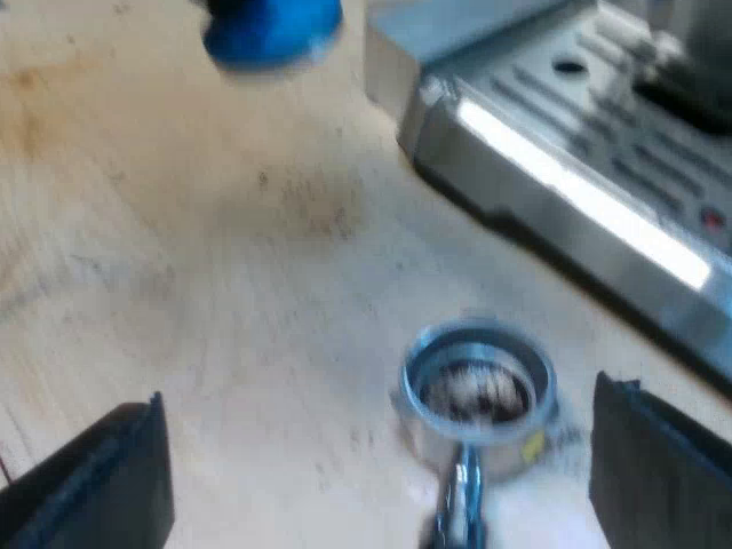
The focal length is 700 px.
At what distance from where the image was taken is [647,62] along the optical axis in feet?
1.21

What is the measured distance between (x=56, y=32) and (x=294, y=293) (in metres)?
0.29

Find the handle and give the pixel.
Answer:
(462, 516)

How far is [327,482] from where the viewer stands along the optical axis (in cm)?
28.2

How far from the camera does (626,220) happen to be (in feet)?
0.98

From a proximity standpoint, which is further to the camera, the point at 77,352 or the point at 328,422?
the point at 77,352

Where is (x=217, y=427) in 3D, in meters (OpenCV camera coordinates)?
(-0.067, 0.059, 0.297)

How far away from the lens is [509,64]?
0.37m

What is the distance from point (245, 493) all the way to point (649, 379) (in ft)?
0.59

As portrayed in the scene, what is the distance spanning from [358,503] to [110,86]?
0.32m

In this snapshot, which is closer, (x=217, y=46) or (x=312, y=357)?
(x=217, y=46)

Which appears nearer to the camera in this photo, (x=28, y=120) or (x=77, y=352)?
(x=77, y=352)

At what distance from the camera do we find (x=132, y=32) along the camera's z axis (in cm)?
48.2

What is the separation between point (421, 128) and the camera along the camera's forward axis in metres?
0.36

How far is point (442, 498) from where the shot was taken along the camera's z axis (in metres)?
0.26

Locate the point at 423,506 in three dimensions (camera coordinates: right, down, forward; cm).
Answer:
(1.9, 8.6, 27.5)

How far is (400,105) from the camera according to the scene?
0.41m

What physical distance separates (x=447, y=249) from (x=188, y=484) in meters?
0.17
